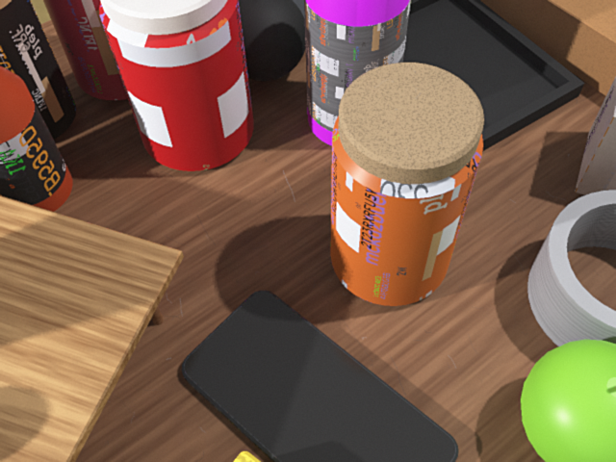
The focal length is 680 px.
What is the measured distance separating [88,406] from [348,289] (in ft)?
0.55

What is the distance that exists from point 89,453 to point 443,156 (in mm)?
249

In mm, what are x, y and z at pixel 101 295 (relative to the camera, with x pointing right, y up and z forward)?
(-109, -34, 360)

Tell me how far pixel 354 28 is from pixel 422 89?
88mm

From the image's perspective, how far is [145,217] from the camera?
461 mm

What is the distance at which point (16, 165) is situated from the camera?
1.372 feet

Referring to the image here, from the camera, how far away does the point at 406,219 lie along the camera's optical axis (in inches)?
13.24

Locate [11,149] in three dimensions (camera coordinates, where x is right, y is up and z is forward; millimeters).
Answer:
(-178, 49, 408)

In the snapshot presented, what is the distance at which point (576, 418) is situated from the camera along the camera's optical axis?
319mm

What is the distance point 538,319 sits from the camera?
41.0 cm

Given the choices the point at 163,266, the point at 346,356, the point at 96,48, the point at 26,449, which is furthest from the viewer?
the point at 96,48

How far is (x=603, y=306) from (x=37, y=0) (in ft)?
6.23

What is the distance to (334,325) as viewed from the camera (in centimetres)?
41.4

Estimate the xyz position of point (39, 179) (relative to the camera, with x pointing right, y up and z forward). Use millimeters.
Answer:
(-173, 33, 438)

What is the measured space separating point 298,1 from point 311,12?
0.586 ft

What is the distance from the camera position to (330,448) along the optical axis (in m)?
0.36

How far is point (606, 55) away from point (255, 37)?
254mm

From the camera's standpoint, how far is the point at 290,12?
486 mm

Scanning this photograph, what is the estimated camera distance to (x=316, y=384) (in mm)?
385

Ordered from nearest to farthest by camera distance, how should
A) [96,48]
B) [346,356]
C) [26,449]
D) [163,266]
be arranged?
[26,449] → [163,266] → [346,356] → [96,48]

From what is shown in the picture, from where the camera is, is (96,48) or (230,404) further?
(96,48)

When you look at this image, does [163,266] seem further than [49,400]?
Yes
